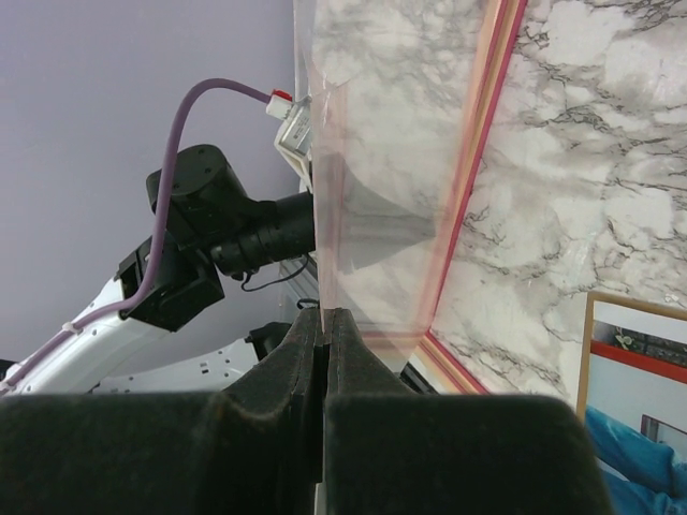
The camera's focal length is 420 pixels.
(1) What's the camera depth reading for the surface at (453, 324)?
Solution: 43.5 cm
(2) How far into the scene is the surface at (652, 390), counting from the camera?
Solution: 26.7 cm
(3) Estimate the camera's range to the surface at (119, 135).
Solution: 63.2 cm
(4) Find out if the surface at (409, 252) is farther than 30 cm from the camera
Reply YES or NO.
Solution: YES
(5) How far apart are the surface at (444, 109) and the surface at (453, 324) in real space, point to point?
Solution: 21.1 cm
(6) Find the distance between the surface at (465, 43) and the camera.
Solution: 36.4 cm
(7) When you look at this picture and think about how far things are from the camera, which would you say is nearer, the surface at (444, 109) or the surface at (415, 324)?
Solution: the surface at (444, 109)
(8) How much is the distance from the surface at (119, 135) to the surface at (415, 324)?
Solution: 52.0 cm
